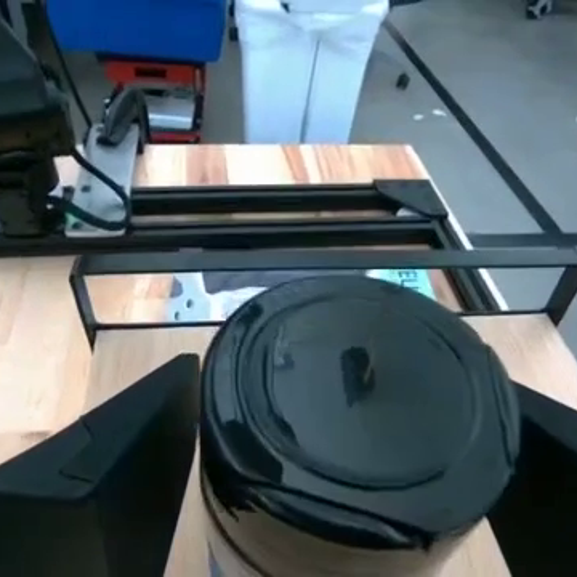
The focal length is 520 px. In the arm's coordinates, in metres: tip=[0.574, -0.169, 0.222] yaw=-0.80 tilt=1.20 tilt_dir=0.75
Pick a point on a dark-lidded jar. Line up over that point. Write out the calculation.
Dark-lidded jar: pixel (350, 406)
Where the gripper would land: (331, 381)
Offset right in the picture ≈ -0.002 m
Offset up in the picture ≈ -0.025 m
Picture right, in the arm's axes = (cos(yaw), sin(yaw)) = (cos(-0.80), sin(-0.80)) = (0.697, -0.717)
Picture up, in the arm's axes = (-sin(yaw), cos(yaw)) = (0.717, 0.697)
Move = offset right * picture right + offset up * picture up = -0.002 * (0.697, -0.717) + (-0.025) * (0.717, 0.697) = (-0.019, -0.016) m
Goal = tip + move = (0.574, -0.169) + (-0.019, -0.016) = (0.555, -0.185) m
Length of the move = sqrt((-0.019)^2 + (-0.016)^2) = 0.025 m
Already lined up (within 0.02 m)? 0.025 >= 0.02, so no
